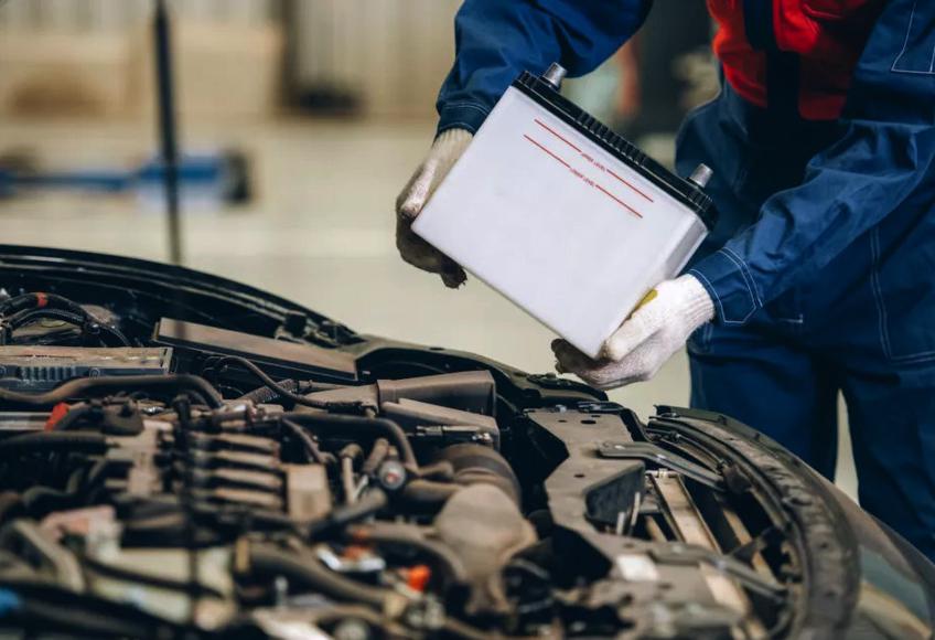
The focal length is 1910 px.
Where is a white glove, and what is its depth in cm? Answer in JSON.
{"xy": [643, 337], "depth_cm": 195.0}
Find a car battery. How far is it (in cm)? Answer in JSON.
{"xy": [565, 213], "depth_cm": 195.5}
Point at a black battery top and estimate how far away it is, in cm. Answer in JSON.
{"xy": [619, 147], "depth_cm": 194.5}
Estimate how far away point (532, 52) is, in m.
2.297
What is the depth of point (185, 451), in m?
1.784
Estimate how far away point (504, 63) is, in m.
2.253
